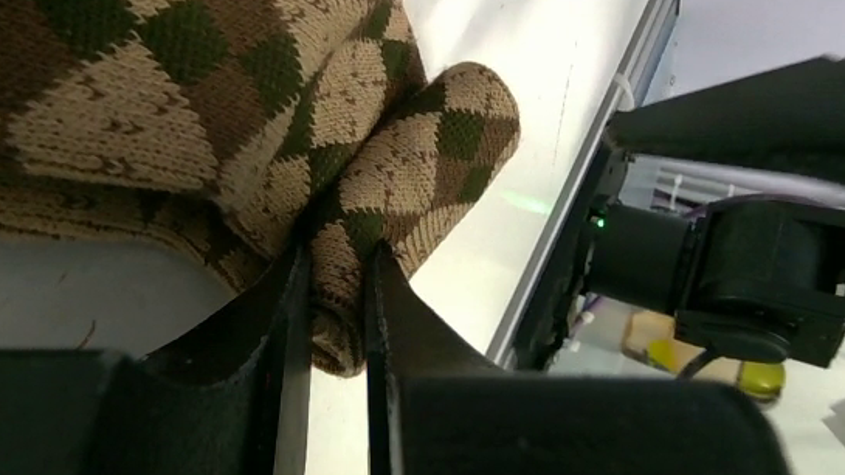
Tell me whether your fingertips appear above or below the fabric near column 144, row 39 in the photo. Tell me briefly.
The fingertips appear below the fabric near column 144, row 39 in the photo.
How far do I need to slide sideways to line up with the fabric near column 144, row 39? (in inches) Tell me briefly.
1.0 inches left or so.
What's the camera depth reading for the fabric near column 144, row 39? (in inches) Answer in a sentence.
I'd estimate 3.5 inches.
